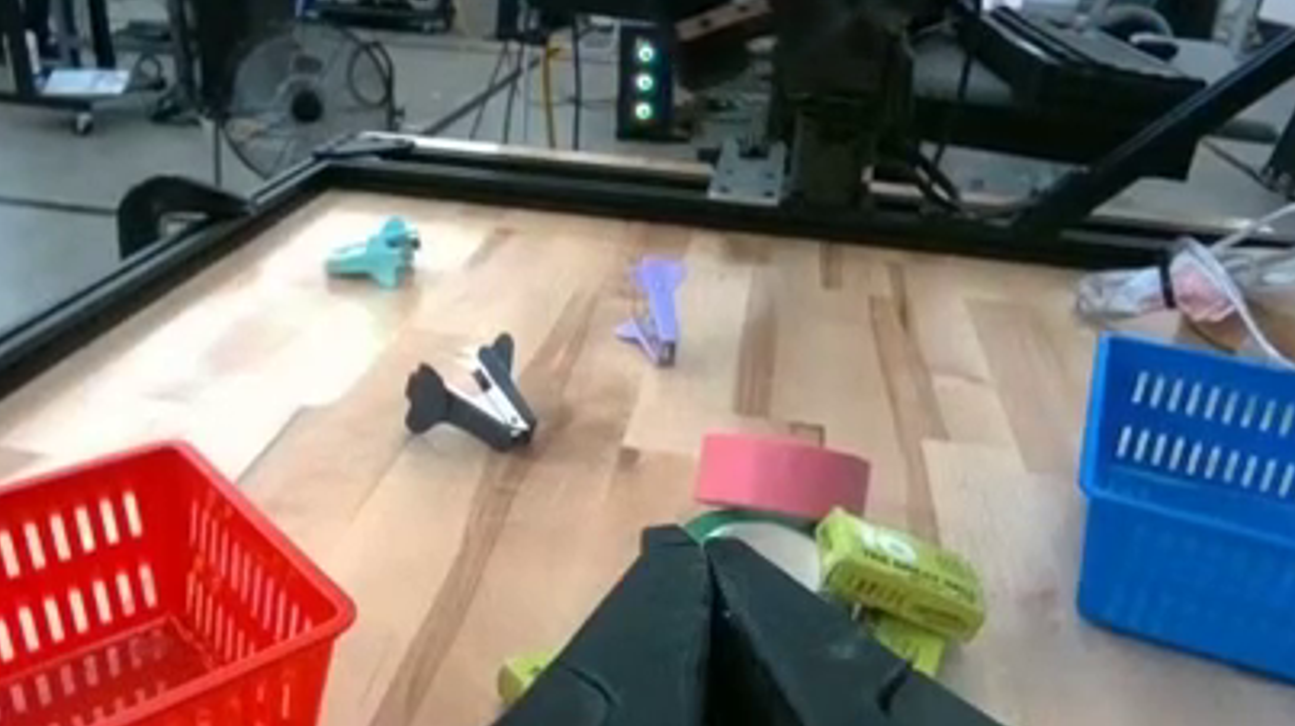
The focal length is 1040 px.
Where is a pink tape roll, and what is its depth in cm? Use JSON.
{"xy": [772, 473], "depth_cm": 34.8}
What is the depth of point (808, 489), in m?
0.345
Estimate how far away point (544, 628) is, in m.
0.352
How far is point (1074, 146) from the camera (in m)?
0.921
